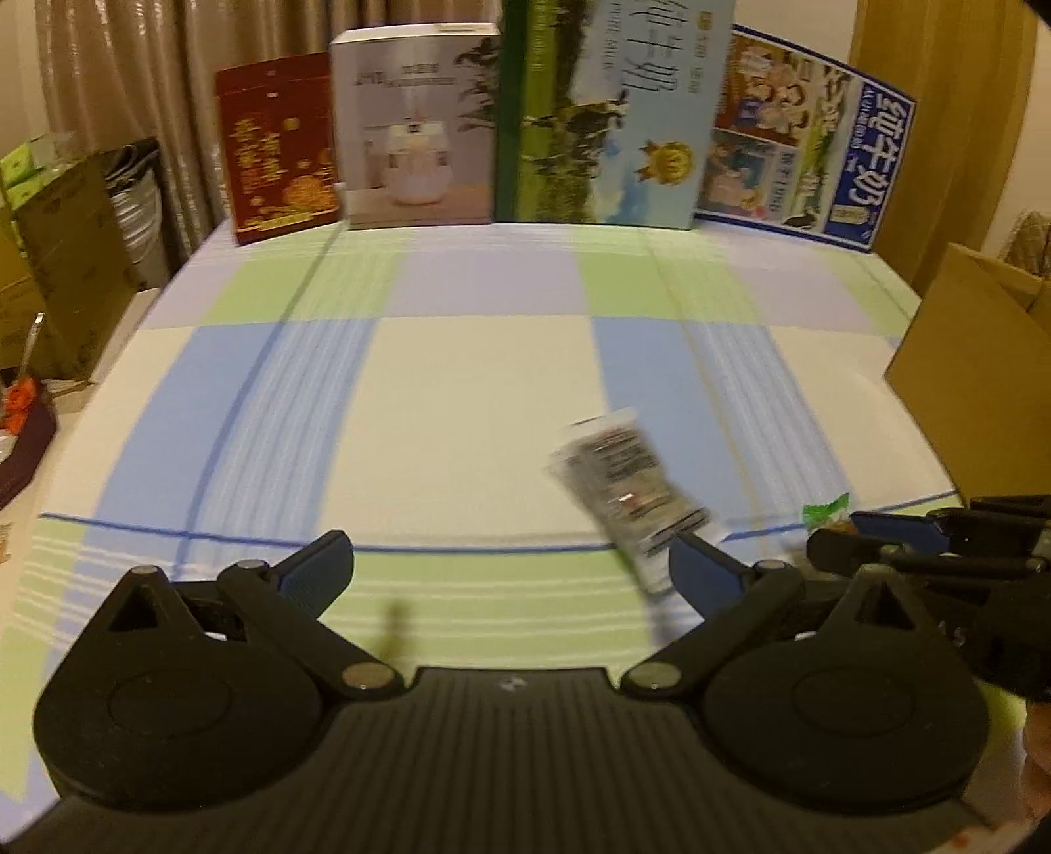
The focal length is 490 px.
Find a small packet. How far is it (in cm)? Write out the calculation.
Position in the image: (607, 464)
Endpoints: (601, 522), (664, 474)
Apparent size = √((664 − 601)² + (522 − 474)²) = 79 px
Real size ≈ 3.6 cm
Depth = focal length × real size / apparent size = 490 × 3.6 / 79 = 22.3 cm
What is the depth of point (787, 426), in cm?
27.4
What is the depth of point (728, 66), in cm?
32.7
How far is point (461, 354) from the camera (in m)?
0.303
